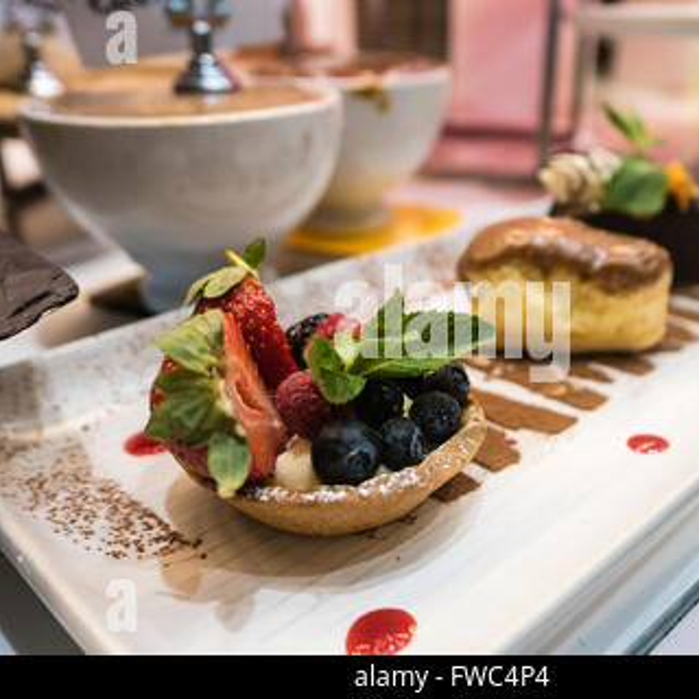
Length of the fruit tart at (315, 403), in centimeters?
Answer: 8.0
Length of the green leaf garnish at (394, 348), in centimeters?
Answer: 4.5
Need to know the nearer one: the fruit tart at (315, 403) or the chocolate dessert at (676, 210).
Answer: fruit tart
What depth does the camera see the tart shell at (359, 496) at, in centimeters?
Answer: 26.4
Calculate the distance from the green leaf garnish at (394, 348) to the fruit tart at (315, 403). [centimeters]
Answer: 2.3
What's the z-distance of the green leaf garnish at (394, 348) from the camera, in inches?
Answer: 10.8
